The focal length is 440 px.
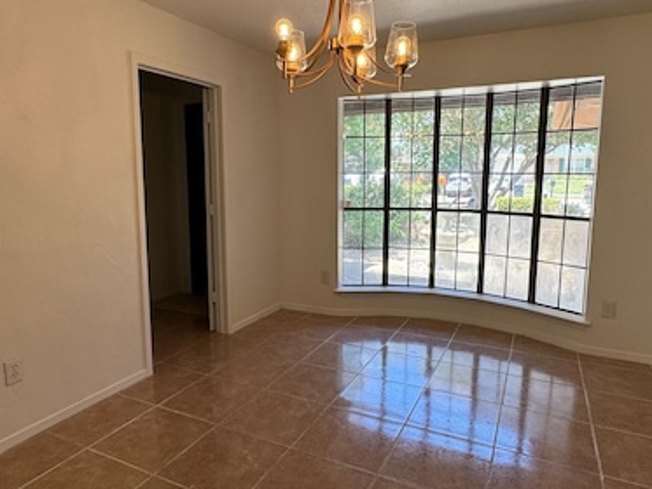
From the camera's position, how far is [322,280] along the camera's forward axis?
4342 mm

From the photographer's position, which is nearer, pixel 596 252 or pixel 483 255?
pixel 596 252

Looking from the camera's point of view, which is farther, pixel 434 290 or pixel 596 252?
pixel 434 290

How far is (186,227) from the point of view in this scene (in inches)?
208

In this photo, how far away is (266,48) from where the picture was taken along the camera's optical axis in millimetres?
3791

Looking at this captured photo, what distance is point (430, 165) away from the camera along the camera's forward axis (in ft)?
13.4

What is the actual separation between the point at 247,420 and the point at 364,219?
2.35m

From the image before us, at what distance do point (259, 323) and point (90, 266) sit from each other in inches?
70.9

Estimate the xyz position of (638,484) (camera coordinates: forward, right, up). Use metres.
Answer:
(2.02, 1.39, -1.06)

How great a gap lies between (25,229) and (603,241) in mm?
3707

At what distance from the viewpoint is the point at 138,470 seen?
209cm

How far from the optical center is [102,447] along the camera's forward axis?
2.27 m

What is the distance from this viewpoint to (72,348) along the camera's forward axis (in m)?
2.52

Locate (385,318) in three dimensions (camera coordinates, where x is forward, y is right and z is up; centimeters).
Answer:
(424, 56, -70)

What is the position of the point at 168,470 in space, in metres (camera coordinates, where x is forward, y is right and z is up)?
(2.10, -0.74, -1.06)

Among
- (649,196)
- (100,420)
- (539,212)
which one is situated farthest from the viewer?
(539,212)

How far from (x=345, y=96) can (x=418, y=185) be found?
1070 mm

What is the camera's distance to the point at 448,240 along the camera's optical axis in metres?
4.16

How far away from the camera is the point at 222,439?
7.68 feet

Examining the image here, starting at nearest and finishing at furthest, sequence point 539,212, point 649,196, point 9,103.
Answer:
point 9,103
point 649,196
point 539,212

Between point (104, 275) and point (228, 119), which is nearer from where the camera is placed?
point (104, 275)

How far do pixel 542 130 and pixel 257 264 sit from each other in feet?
8.83

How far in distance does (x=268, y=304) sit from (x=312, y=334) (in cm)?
70
